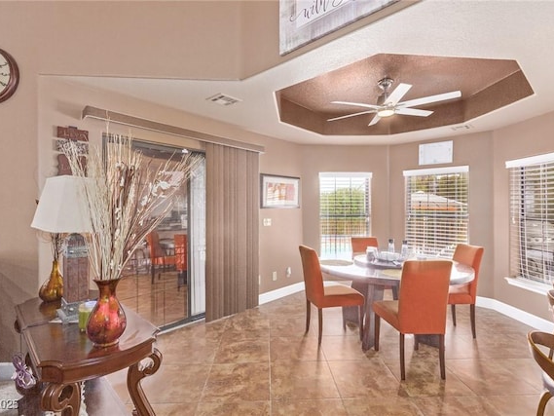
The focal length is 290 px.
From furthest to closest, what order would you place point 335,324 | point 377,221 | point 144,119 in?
point 377,221 > point 335,324 > point 144,119

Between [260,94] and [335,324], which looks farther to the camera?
[335,324]

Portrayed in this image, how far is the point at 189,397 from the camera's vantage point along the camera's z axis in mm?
2188

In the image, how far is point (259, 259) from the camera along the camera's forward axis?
14.1ft

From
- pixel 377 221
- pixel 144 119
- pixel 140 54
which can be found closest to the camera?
pixel 140 54

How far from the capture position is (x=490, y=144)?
165 inches

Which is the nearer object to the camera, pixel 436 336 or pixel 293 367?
pixel 293 367

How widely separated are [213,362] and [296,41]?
9.24 feet

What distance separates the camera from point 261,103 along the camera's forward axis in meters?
3.11

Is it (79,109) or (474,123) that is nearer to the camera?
(79,109)

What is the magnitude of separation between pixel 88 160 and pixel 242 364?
2166 mm

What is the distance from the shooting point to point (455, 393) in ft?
7.33

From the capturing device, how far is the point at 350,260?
4999mm

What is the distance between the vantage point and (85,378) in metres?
1.29

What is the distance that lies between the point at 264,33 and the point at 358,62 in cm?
103

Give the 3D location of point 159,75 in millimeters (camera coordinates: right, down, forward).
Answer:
(-1026, -1153, 2532)

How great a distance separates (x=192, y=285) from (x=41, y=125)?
2.24m

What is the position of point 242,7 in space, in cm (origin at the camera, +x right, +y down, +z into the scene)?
(-30, -176, 255)

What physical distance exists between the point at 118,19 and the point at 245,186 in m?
2.22

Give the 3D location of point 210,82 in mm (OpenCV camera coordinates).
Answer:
(-593, -1124, 2604)

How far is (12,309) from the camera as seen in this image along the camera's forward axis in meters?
2.43

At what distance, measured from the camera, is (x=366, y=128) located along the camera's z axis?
456 centimetres

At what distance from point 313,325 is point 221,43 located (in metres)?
3.17
